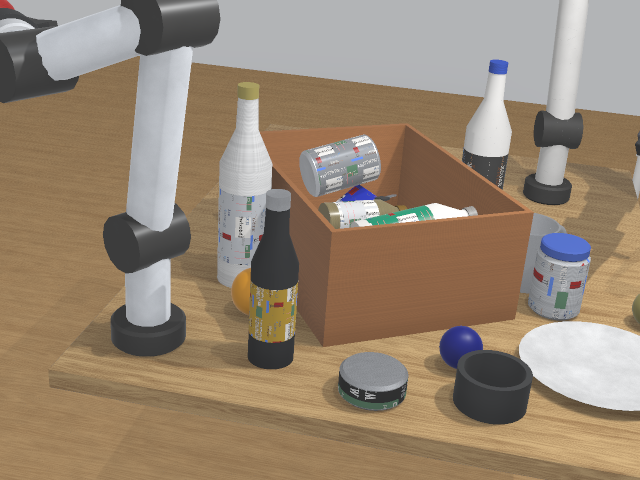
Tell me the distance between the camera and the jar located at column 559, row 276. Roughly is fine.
About 51 in from the camera.
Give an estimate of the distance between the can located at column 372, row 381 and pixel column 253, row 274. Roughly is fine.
About 8 in apart.
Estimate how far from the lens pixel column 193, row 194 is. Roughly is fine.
Maybe 159 in.
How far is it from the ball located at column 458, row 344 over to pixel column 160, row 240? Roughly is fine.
Roughly 16 in in a straight line.
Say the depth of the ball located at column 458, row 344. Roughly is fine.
Roughly 46 in from the viewpoint.
